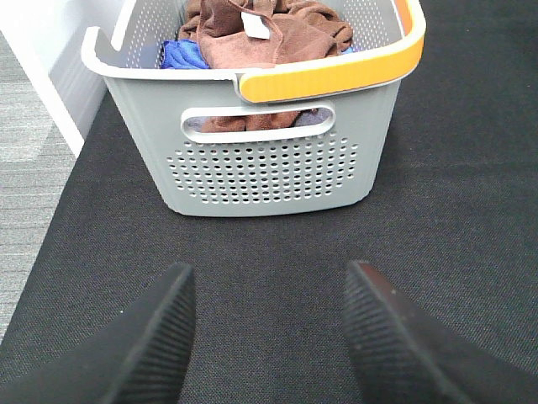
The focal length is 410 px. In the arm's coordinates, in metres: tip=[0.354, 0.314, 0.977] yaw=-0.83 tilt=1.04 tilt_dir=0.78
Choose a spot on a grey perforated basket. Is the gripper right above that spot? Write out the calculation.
Grey perforated basket: at (270, 169)
Spot straight below the gripper: below the image
Error right in the image ≈ -0.005 m
Error up in the image ≈ 0.192 m
Image right, in the arm's axes = (cos(yaw), sin(yaw)) = (cos(-0.83), sin(-0.83)) = (0.675, -0.738)
Image up, in the arm's axes = (-sin(yaw), cos(yaw)) = (0.738, 0.675)
Move = error right * image right + error up * image up = -0.005 * (0.675, -0.738) + 0.192 * (0.738, 0.675) = (0.138, 0.133) m
Target = tip + move = (0.354, 0.314) + (0.138, 0.133) = (0.492, 0.447) m
Length of the move = sqrt(0.138^2 + 0.133^2) = 0.192 m
Lined up (within 0.02 m)? 0.192 >= 0.02, so no
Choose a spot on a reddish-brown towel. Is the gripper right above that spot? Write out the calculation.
Reddish-brown towel: at (270, 34)
Spot straight below the gripper: below the image
Error right in the image ≈ -0.002 m
Error up in the image ≈ 0.372 m
Image right, in the arm's axes = (cos(yaw), sin(yaw)) = (cos(-0.83), sin(-0.83)) = (0.675, -0.738)
Image up, in the arm's axes = (-sin(yaw), cos(yaw)) = (0.738, 0.675)
Move = error right * image right + error up * image up = -0.002 * (0.675, -0.738) + 0.372 * (0.738, 0.675) = (0.273, 0.253) m
Target = tip + move = (0.354, 0.314) + (0.273, 0.253) = (0.627, 0.567) m
Length of the move = sqrt(0.273^2 + 0.253^2) = 0.372 m
Lined up (within 0.02 m)? 0.372 >= 0.02, so no
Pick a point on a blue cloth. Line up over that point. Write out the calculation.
Blue cloth: at (181, 55)
Spot straight below the gripper: below the image
Error right in the image ≈ -0.110 m
Error up in the image ≈ 0.382 m
Image right, in the arm's axes = (cos(yaw), sin(yaw)) = (cos(-0.83), sin(-0.83)) = (0.675, -0.738)
Image up, in the arm's axes = (-sin(yaw), cos(yaw)) = (0.738, 0.675)
Move = error right * image right + error up * image up = -0.110 * (0.675, -0.738) + 0.382 * (0.738, 0.675) = (0.208, 0.339) m
Target = tip + move = (0.354, 0.314) + (0.208, 0.339) = (0.562, 0.653) m
Length of the move = sqrt(0.208^2 + 0.339^2) = 0.398 m
Lined up to begin with (within 0.02 m)? 0.398 >= 0.02, so no
